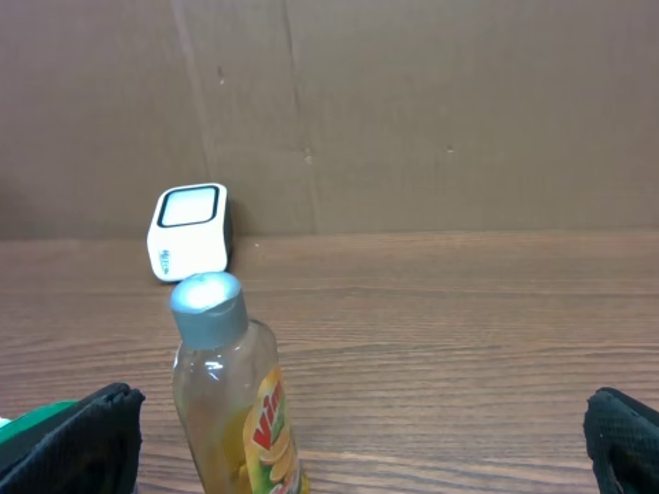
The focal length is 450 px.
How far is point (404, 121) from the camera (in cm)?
57.7
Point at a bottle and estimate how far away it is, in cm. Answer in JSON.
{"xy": [229, 397], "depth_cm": 20.2}
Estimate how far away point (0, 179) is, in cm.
69.4
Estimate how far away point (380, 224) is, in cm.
64.5
